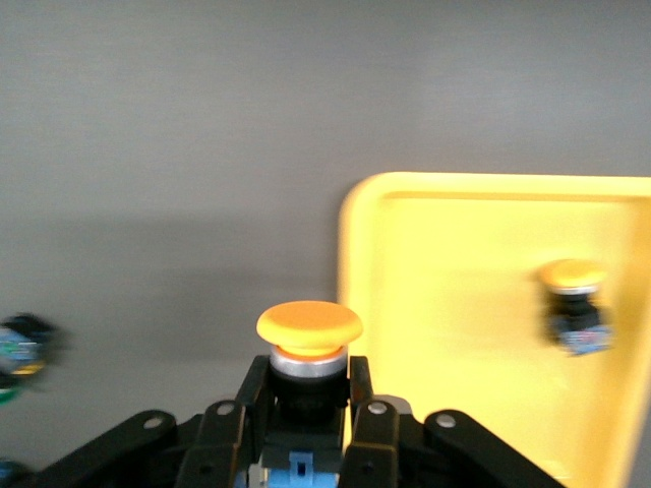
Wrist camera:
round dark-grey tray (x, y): not found
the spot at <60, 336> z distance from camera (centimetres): 36.9
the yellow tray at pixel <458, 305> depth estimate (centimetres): 35.2
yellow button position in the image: <310, 331>
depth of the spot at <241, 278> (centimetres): 35.1
